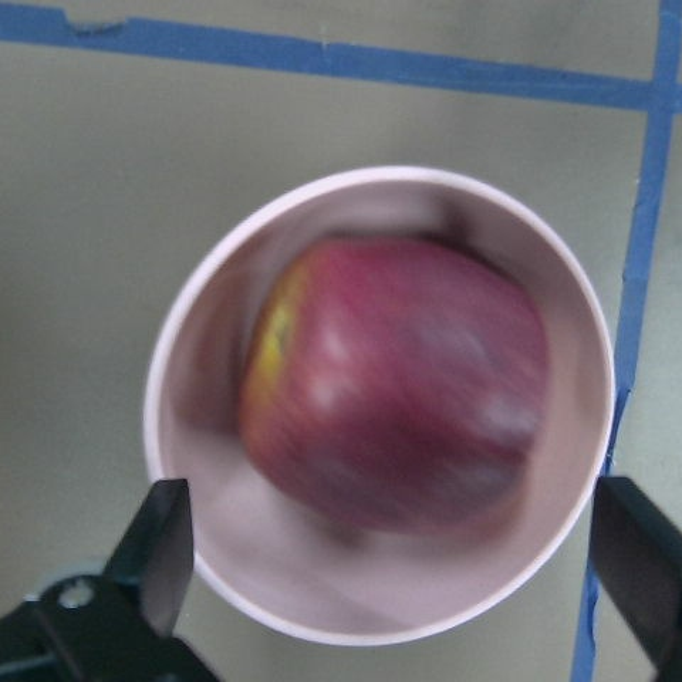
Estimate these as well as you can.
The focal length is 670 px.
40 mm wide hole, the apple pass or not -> no
